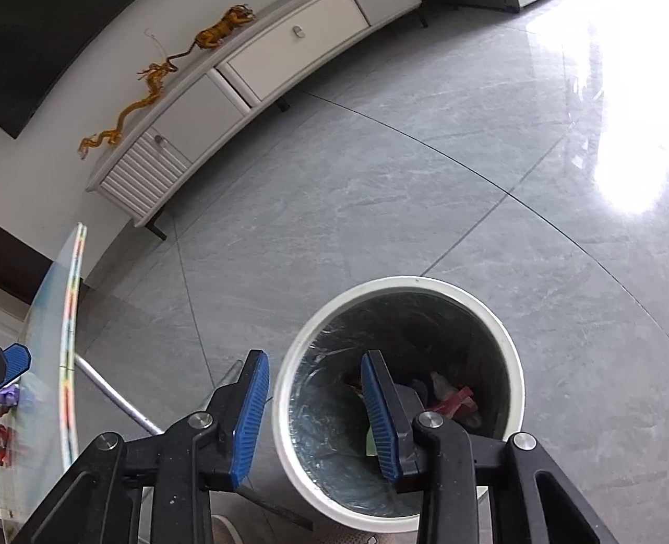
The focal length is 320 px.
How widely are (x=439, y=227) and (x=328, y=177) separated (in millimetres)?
376

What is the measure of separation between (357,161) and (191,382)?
0.756m

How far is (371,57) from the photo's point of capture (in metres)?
1.152

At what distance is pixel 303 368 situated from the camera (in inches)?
13.69

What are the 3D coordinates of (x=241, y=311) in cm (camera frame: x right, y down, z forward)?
(-23.5, 10.0, 78.9)

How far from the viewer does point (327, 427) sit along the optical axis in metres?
0.358

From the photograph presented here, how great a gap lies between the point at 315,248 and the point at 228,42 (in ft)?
2.698

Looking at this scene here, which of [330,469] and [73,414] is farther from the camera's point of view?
[330,469]

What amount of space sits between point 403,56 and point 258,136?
26.96 inches

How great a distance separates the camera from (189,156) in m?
1.049

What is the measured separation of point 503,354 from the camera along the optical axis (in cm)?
24.8

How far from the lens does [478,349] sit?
317 millimetres

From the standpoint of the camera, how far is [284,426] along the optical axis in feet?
1.005

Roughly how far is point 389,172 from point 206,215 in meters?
0.687

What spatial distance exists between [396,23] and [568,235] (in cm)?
140.7

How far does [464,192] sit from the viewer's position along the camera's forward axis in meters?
0.660

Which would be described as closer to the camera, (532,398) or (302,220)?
(532,398)

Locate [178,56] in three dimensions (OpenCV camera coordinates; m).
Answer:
(-0.583, -0.838, 0.920)

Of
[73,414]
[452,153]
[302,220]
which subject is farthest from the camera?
[302,220]

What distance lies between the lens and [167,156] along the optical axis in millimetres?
999

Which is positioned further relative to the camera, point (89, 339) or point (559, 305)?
point (89, 339)

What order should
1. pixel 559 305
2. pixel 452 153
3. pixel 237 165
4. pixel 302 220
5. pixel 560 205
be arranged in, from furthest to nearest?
pixel 237 165, pixel 302 220, pixel 452 153, pixel 560 205, pixel 559 305

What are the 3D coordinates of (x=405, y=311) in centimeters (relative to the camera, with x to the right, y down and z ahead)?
(7.9, 4.3, 34.9)
